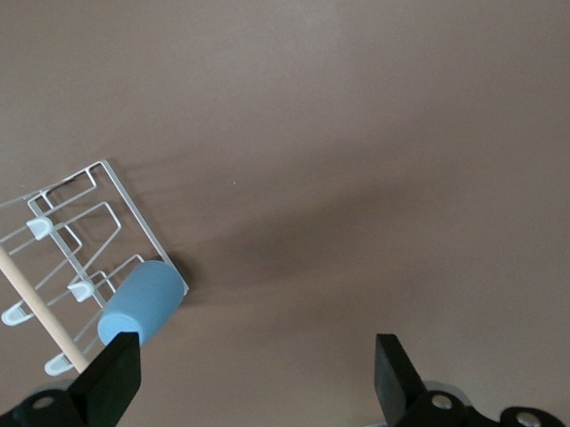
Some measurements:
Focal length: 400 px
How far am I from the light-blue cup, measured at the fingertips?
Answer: around 33.8 cm
